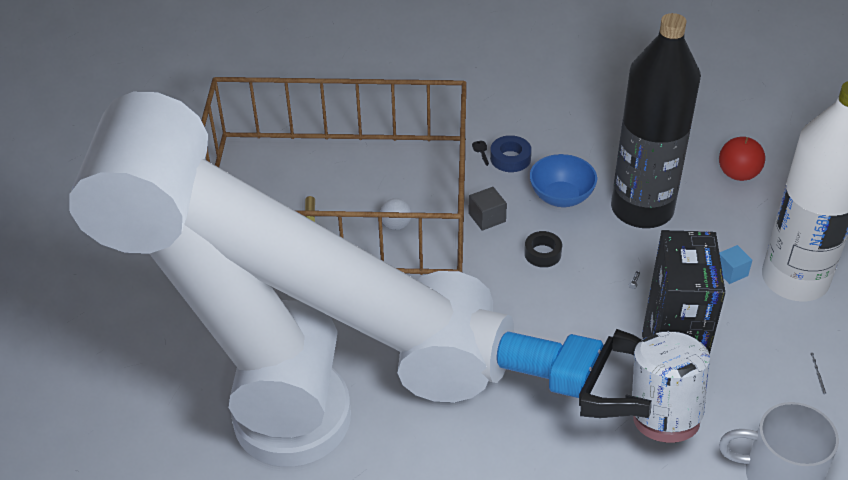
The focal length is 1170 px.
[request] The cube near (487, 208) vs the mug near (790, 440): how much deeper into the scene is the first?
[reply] My estimate is 24 centimetres.
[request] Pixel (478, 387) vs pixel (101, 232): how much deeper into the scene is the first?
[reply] My estimate is 26 centimetres.
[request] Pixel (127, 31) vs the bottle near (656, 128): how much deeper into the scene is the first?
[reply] My estimate is 46 centimetres.
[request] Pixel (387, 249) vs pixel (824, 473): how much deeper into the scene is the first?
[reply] My estimate is 32 centimetres.
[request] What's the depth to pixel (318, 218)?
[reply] Around 162 centimetres.
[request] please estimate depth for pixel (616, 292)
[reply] It's 152 centimetres away.
